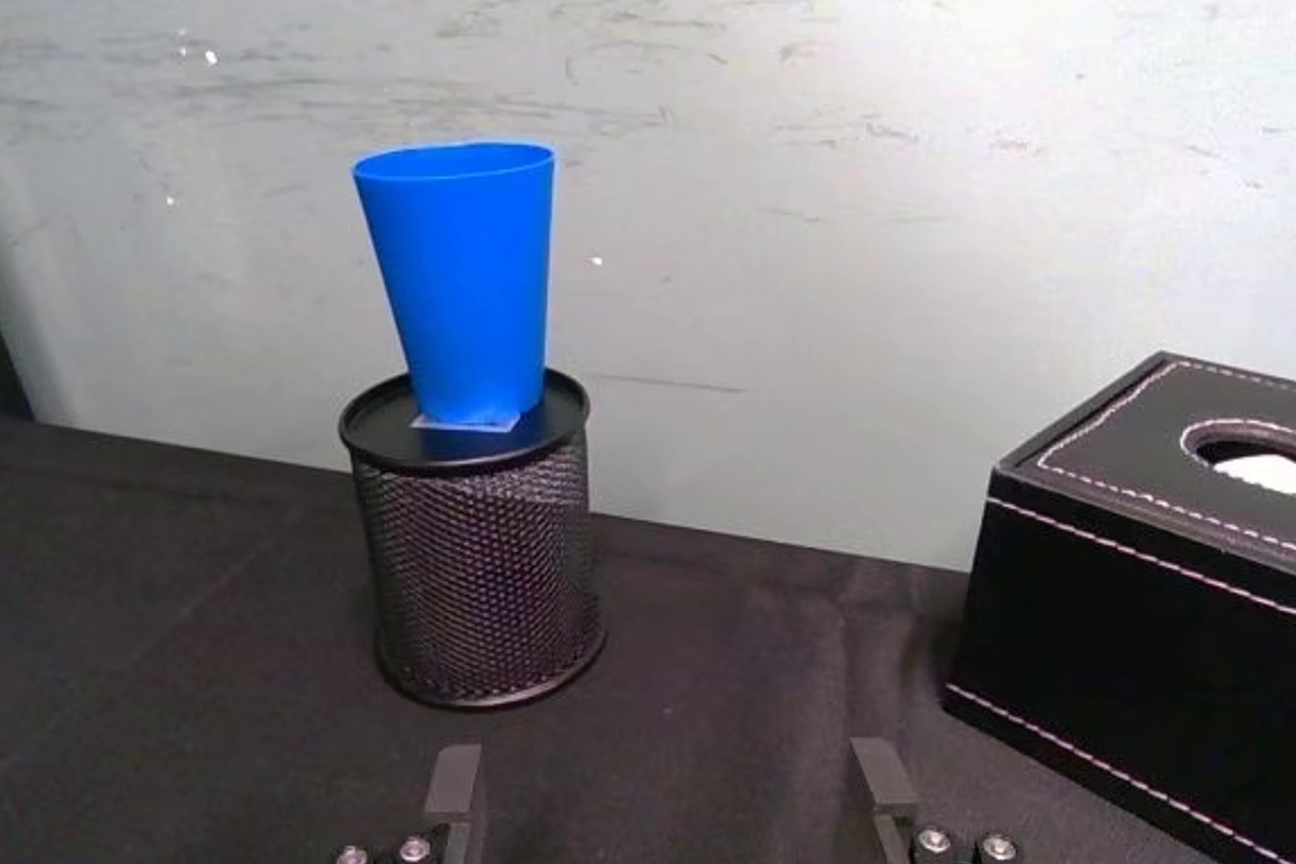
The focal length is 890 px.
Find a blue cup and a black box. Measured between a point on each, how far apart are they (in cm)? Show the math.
Blue cup: pixel (458, 213), depth ≈ 25.6 cm
Black box: pixel (1141, 648), depth ≈ 24.2 cm
Offset across the image ≈ 22.5 cm
Depth offset = 25.6 - 24.2 = 1.4 cm
Straight-line distance = √(offset across the image² + depth offset²) = √(22.5² + 1.4²) = 22.5 cm
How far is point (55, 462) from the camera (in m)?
0.495
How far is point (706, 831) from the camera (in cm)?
26.4
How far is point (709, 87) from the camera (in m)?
0.564
